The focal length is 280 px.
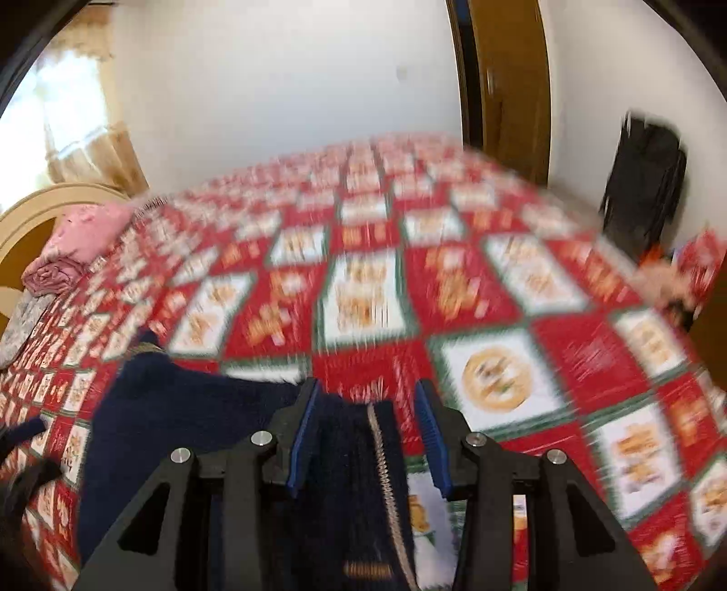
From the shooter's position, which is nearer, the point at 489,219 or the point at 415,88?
the point at 489,219

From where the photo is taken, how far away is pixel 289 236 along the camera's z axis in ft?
1.37

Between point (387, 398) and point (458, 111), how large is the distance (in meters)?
2.33

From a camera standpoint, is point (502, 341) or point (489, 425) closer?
point (489, 425)

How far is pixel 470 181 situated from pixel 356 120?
5.409 feet

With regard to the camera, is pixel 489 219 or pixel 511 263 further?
pixel 489 219

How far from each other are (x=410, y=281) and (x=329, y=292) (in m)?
0.09

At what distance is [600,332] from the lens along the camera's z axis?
0.637 ft

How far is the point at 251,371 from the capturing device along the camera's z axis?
0.23 meters

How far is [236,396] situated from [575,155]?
2.67 meters

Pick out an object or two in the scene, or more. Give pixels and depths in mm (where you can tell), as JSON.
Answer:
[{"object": "quilt", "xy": [500, 282], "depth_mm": 266}, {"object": "sweater", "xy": [182, 409], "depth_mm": 142}, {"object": "pink pillow", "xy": [87, 227]}, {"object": "cream headboard", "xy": [27, 214]}]

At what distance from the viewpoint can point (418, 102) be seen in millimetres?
1638

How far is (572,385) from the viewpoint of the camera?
0.17 meters

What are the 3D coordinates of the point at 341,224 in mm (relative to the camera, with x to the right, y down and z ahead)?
(-39, -139, 422)

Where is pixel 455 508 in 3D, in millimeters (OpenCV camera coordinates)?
(53, 114, 129)

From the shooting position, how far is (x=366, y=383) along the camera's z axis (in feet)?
0.69

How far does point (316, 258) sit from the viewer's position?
14.06 inches

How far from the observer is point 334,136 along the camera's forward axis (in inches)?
67.99
